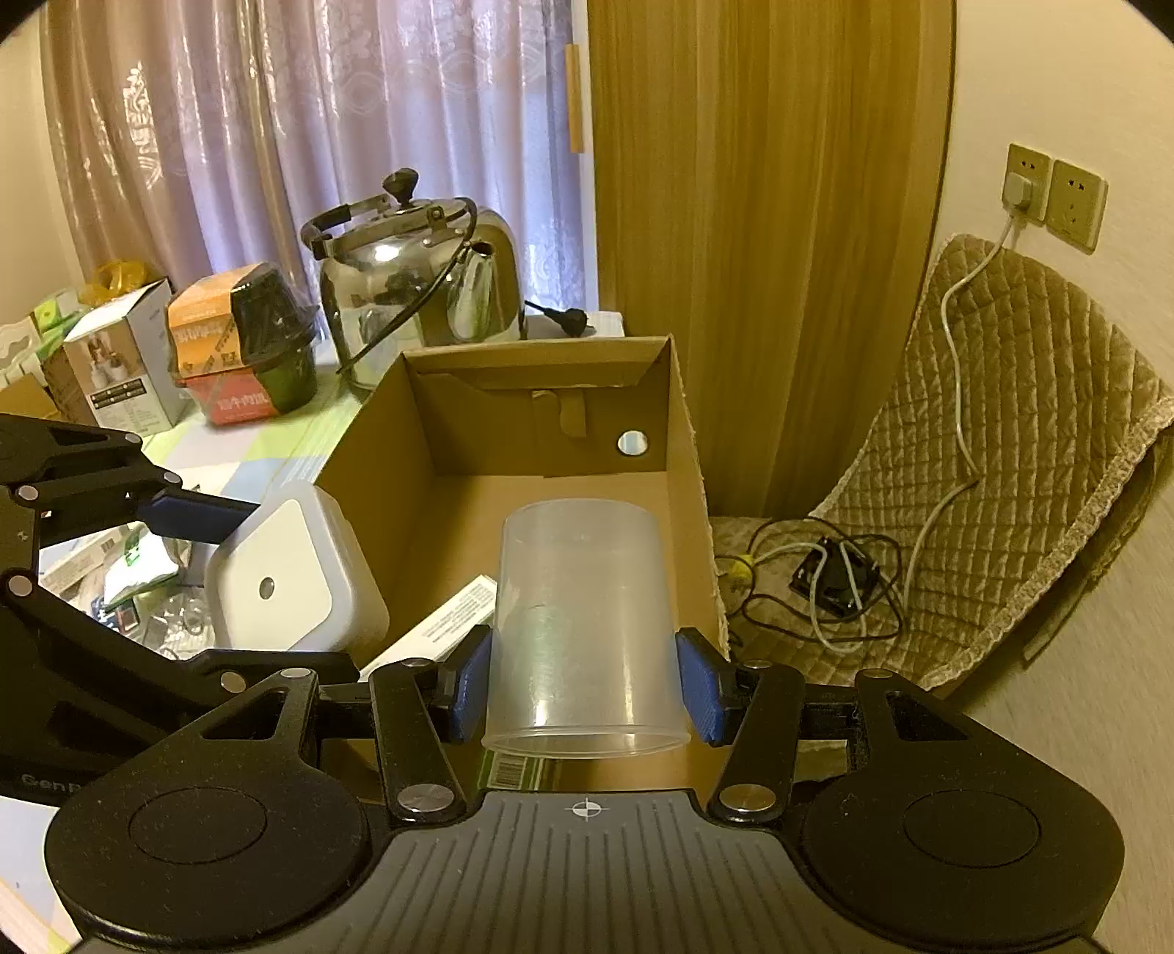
Tell which is farther away: the steel kettle or the translucent plastic cup.
Answer:
the steel kettle
Does the width of the translucent plastic cup exceed 0.02 meters? Return a boolean.
Answer:
true
I'd like the distance from the camera to the cardboard box located at (467, 435). (Unit: m)
Answer:
0.453 meters
The cardboard box located at (467, 435) and the translucent plastic cup located at (585, 680): distance, in m?
Answer:
0.363 meters
